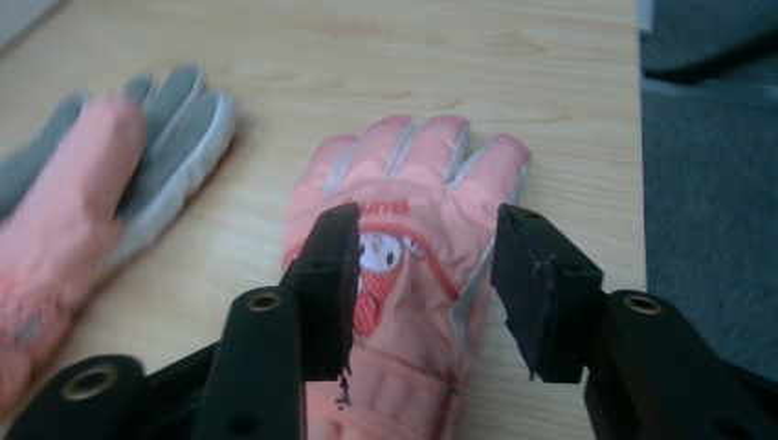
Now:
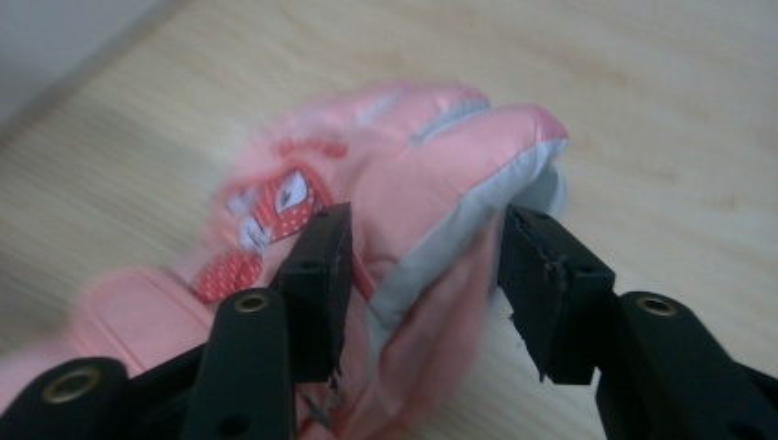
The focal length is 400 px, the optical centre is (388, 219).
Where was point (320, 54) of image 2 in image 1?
[116, 73]
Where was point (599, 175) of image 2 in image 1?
[343, 107]
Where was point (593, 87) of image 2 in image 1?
[348, 42]
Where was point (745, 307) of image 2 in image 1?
hidden
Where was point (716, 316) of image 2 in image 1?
hidden
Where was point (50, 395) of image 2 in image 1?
on the gripper
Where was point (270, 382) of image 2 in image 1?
on the gripper
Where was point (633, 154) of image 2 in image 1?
[377, 85]
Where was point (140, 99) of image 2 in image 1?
out of view
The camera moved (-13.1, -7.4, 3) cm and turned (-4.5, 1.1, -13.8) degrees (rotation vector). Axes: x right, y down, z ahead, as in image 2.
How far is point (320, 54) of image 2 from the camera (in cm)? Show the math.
Match in image 1: (116, 73)
Lens distortion: small
With the camera's turn undone = (116, 73) rotated by (4.5, -1.1, 13.8) degrees = (143, -31)
Disparity in x = 143 - 320 = -177 px
Pixels from centre = 143 - 388 = -245 px
Depth = (focal length * move right - pixels from centre * move ahead) / disparity = (400 * (-13.1) - (-245) * 3) / (-177) = (-5240 - (-735)) / (-177) = -4505 / (-177) = 25.5 cm
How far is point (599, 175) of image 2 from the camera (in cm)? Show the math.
Match in image 1: (343, 107)
Lens distortion: small
With the camera's turn undone = (343, 107) rotated by (4.5, -1.1, 13.8) degrees = (367, 64)
Disparity in x = 367 - 599 = -232 px
Pixels from centre = 367 - 388 = -21 px
Depth = (focal length * move right - pixels from centre * move ahead) / disparity = (400 * (-13.1) - (-21) * 3) / (-232) = (-5240 - (-63)) / (-232) = -5177 / (-232) = 22.3 cm
